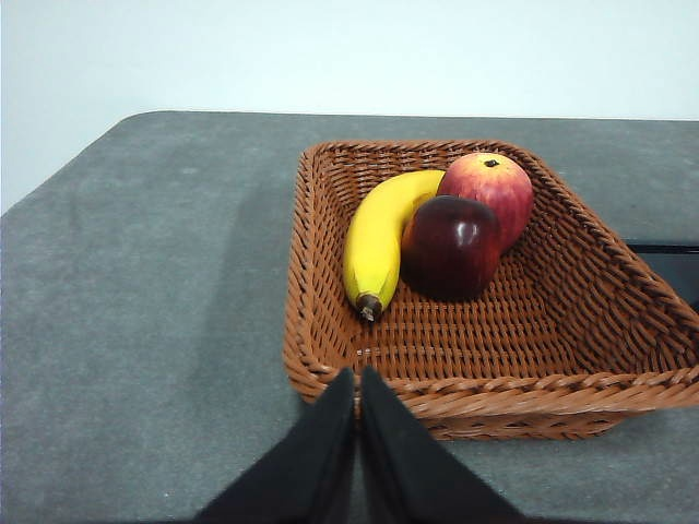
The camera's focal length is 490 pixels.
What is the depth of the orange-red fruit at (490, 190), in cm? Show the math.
Physical size: about 6.7 cm
Edges: (456, 159), (527, 222)
Size in the image = sqrt((527 - 456)^2 + (222 - 159)^2) = 95 px
Distance from the camera = focal length * physical size / size in the image = 490 * 6.7 / 95 = 34.6 cm
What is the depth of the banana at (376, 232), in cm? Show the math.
Physical size: about 3.8 cm
Edges: (351, 222), (400, 243)
Size in the image = sqrt((400 - 351)^2 + (243 - 222)^2) = 53 px
Distance from the camera = focal length * physical size / size in the image = 490 * 3.8 / 53 = 35.1 cm
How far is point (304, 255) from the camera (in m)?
0.27
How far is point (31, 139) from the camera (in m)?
0.72
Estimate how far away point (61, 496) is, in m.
0.22
